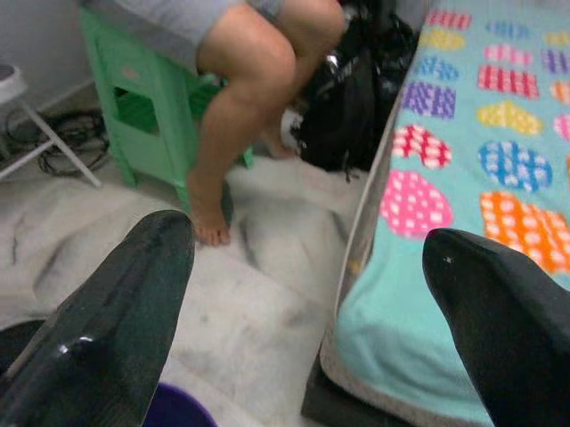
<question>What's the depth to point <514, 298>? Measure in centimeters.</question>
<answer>It's 6.6 centimeters away.</answer>
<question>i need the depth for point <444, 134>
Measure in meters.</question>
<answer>I'd estimate 0.663 meters.</answer>
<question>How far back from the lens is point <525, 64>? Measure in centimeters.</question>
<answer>Maybe 89.9 centimeters.</answer>
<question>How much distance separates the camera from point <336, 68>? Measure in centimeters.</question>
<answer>Around 111.0 centimeters.</answer>
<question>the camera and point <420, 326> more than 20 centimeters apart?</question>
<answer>yes</answer>
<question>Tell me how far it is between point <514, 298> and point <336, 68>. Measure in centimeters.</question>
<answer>It's about 114.7 centimeters.</answer>
